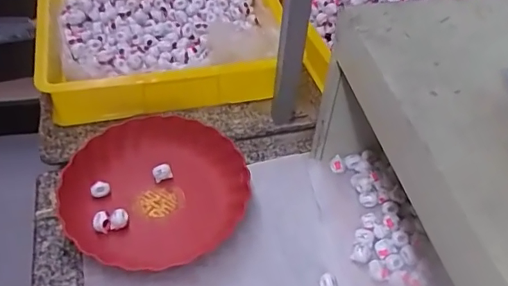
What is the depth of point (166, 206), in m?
0.667
